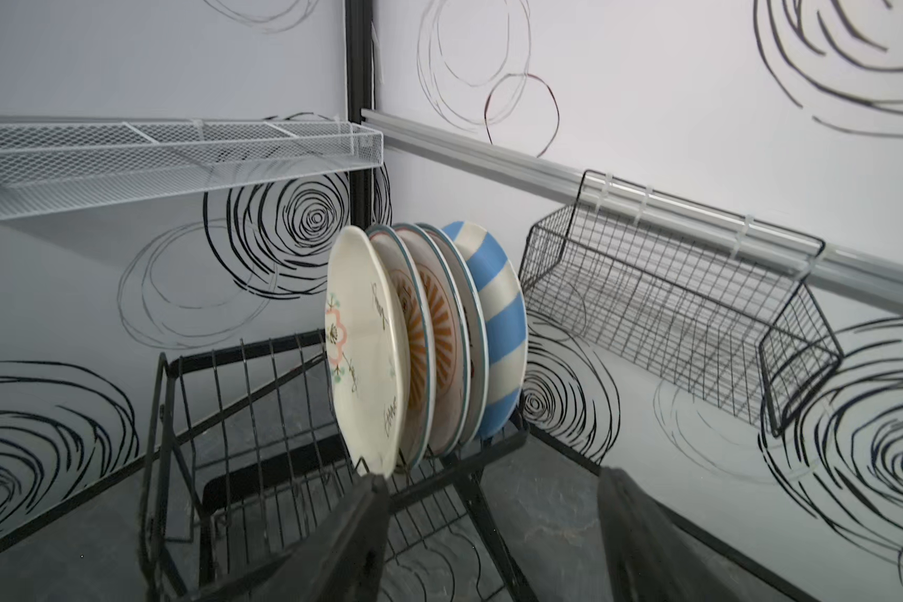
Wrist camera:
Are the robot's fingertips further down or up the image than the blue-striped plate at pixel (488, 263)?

down

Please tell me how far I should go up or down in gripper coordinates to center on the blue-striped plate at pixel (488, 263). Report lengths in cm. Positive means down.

3.4

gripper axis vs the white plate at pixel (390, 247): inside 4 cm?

no

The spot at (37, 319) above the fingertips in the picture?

yes

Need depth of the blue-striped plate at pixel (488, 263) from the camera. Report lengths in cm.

30.7

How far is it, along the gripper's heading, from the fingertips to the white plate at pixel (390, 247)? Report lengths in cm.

19.3

